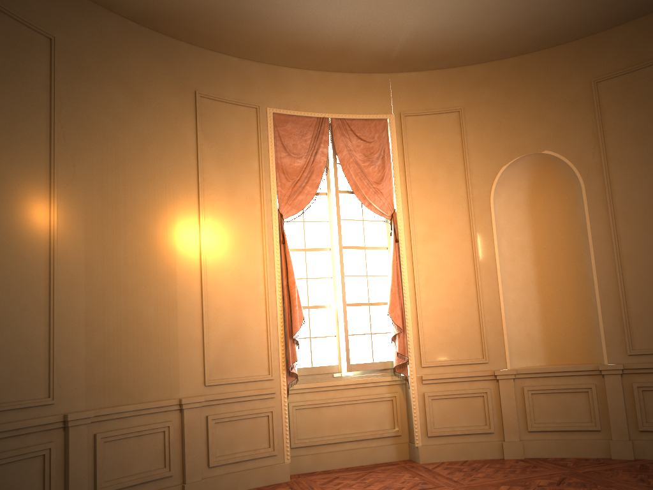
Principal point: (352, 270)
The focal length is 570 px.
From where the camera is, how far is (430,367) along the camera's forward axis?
5.95 metres

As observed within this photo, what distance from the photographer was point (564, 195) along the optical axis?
6216 millimetres

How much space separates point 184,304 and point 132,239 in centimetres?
72

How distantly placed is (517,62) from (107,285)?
15.7ft

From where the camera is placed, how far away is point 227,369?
5273 mm

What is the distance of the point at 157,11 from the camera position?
16.4 ft

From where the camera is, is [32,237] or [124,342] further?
[124,342]

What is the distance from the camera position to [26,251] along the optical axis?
13.1ft

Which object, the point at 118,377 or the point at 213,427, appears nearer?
the point at 118,377

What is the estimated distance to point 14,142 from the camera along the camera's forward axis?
13.1ft

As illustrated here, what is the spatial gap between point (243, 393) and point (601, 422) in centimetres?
347

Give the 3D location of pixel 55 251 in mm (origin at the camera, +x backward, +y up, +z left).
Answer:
(-4176, 143, 2192)

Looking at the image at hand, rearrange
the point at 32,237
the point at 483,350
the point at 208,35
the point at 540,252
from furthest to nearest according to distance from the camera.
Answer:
1. the point at 540,252
2. the point at 483,350
3. the point at 208,35
4. the point at 32,237

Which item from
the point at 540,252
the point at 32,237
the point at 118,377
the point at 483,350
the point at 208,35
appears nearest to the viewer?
the point at 32,237

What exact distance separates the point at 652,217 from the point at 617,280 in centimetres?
67

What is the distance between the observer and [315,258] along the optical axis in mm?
6114

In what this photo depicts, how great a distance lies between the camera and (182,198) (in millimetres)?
5219

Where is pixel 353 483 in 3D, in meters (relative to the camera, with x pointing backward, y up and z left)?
(-5.15, -1.93, -0.01)

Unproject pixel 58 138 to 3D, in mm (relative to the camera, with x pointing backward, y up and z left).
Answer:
(-4344, 1021, 2256)

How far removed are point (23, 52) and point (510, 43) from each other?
4.51m

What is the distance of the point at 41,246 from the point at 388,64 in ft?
13.0

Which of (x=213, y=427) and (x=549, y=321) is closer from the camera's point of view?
(x=213, y=427)

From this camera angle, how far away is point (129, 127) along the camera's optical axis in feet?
16.2
